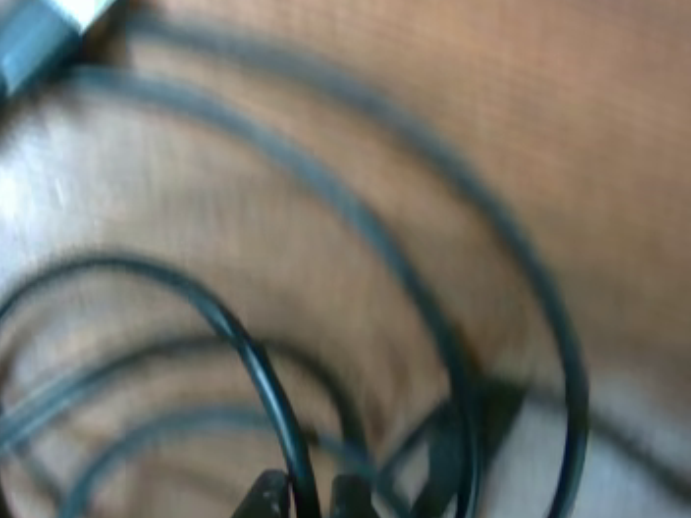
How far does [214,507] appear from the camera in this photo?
130mm

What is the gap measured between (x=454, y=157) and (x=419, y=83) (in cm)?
1.7

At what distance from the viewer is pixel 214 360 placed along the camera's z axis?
0.13 meters

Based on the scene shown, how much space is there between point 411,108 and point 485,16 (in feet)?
0.08

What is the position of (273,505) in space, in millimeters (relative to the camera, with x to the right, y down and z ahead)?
(-9, 31, 79)

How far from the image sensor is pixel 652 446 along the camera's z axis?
0.14 meters

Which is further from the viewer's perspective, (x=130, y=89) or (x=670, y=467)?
(x=670, y=467)

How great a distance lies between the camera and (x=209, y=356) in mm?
128

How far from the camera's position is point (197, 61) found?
125 mm

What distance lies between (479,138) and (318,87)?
3.5 cm

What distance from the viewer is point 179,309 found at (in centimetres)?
12.7

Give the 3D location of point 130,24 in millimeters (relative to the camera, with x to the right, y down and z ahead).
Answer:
(-42, -45, 123)

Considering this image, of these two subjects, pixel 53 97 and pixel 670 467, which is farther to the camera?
pixel 670 467

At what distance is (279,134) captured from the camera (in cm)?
12.8

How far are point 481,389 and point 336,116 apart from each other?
0.214 feet

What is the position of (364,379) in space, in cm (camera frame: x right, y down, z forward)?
(0.4, 2.5, 13.3)

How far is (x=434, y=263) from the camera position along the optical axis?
13.4 centimetres

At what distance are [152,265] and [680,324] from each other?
0.12 meters

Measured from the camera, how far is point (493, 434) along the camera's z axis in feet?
0.45

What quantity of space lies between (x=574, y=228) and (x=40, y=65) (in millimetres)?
112
